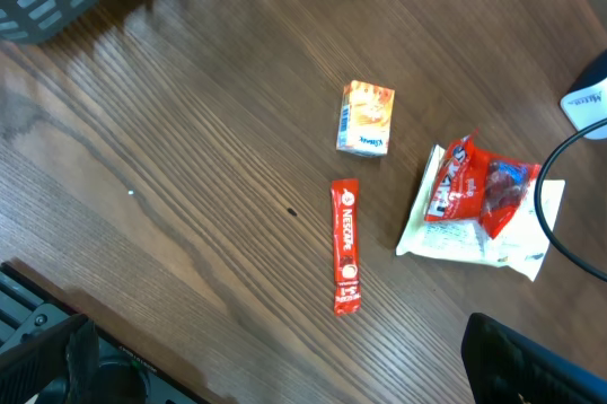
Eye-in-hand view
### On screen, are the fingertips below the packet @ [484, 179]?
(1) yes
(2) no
(1) yes

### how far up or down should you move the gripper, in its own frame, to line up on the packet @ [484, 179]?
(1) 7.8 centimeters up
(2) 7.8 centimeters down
(2) 7.8 centimeters down

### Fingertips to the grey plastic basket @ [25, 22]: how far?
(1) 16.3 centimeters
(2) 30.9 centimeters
(2) 30.9 centimeters

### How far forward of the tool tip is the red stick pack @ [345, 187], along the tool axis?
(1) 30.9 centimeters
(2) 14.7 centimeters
(1) 30.9 centimeters

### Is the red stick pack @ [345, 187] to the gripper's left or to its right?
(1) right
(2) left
(1) right

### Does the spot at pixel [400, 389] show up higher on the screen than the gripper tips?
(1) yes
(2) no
(2) no

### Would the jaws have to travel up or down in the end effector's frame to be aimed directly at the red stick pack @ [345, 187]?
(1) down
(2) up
(1) down

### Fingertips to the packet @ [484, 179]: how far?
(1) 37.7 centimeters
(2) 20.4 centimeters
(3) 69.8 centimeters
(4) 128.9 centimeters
(1) 37.7 centimeters

